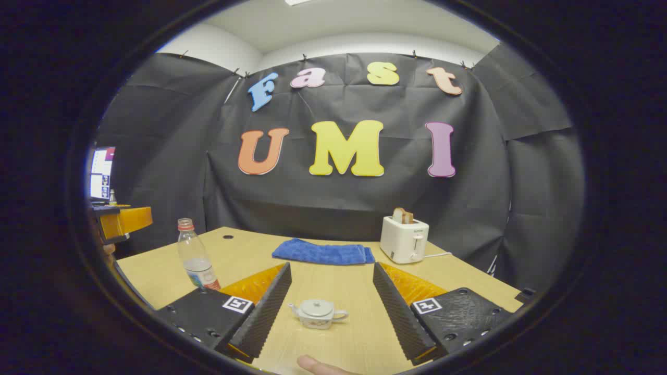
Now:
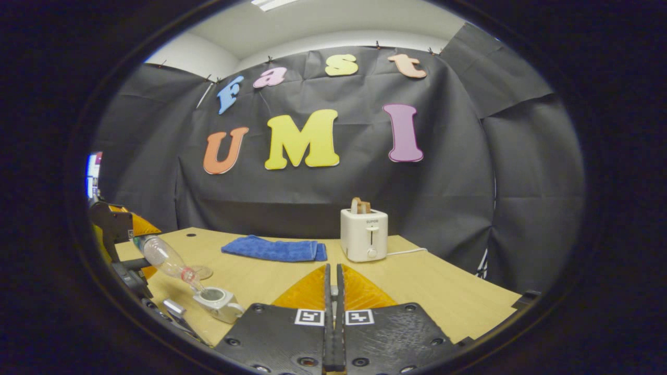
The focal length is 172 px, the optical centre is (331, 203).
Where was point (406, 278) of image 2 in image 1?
[442, 278]
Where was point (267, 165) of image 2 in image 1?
[311, 171]
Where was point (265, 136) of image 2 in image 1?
[308, 140]
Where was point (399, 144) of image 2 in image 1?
[437, 161]
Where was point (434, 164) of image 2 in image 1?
[463, 179]
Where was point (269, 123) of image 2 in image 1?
[313, 127]
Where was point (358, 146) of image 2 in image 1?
[401, 159]
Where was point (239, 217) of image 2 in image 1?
[279, 219]
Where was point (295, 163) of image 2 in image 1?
[341, 171]
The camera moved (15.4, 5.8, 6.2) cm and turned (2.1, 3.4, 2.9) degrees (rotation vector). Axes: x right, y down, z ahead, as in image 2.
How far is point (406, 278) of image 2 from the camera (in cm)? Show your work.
Match in image 1: (442, 278)
Lens distortion: too large to triangulate
Estimated depth ~ 35.2 cm
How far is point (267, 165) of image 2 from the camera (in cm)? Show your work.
Match in image 1: (311, 171)
Lens distortion: too large to triangulate
Estimated depth ~ 76.9 cm
